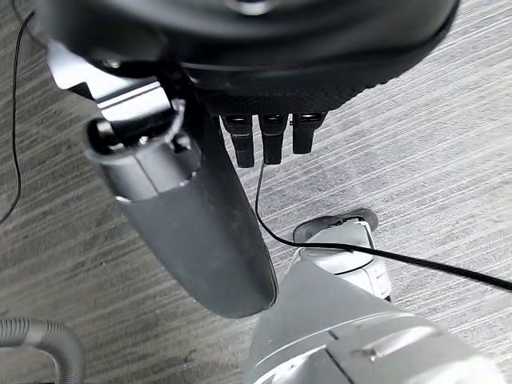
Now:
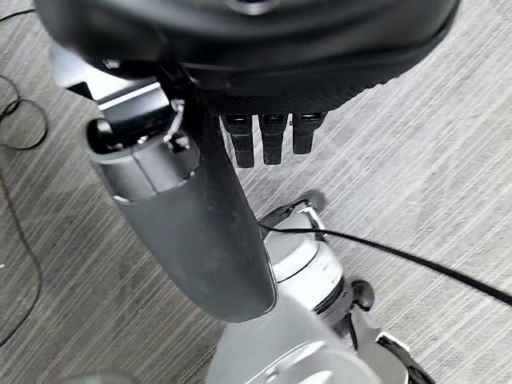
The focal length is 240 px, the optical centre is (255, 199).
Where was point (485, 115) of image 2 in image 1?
[508, 226]
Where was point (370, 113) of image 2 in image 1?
[408, 176]
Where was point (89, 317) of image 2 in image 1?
[49, 248]
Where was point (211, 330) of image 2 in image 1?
[166, 312]
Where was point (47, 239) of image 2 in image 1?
[37, 154]
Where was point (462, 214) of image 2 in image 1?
[444, 304]
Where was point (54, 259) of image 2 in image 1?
[36, 177]
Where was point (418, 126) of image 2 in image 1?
[444, 208]
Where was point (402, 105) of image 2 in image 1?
[440, 182]
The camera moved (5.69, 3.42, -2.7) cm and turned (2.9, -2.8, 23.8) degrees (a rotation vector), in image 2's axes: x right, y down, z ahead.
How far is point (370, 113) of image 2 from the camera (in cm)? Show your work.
Same point in image 1: (408, 176)
Lens distortion: small
Without the rotation = (408, 176) rotated by (-2.9, 2.8, -23.8) degrees = (402, 124)
Disparity in x = 402 - 370 = 32 px
Pixels from centre = 402 - 255 = 147 px
Depth = (focal length * move right - pixels from centre * move ahead) / disparity = (240 * 5.69 - 147 * (-2.7)) / 32 = (1365.6 - (-396.9)) / 32 = 1762.5 / 32 = 55.1 cm
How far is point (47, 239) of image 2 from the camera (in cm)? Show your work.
Same point in image 1: (37, 154)
Lens distortion: small
Without the rotation = (37, 154) rotated by (-2.9, 2.8, -23.8) degrees = (60, 253)
Disparity in y = 253 - 239 = 14 px
Pixels from centre = 253 - 199 = 54 px
Depth = (focal length * move down - pixels from centre * move ahead) / disparity = (240 * 3.42 - 54 * (-2.7)) / 14 = (820.8 - (-145.8)) / 14 = 966.6 / 14 = 69.0 cm
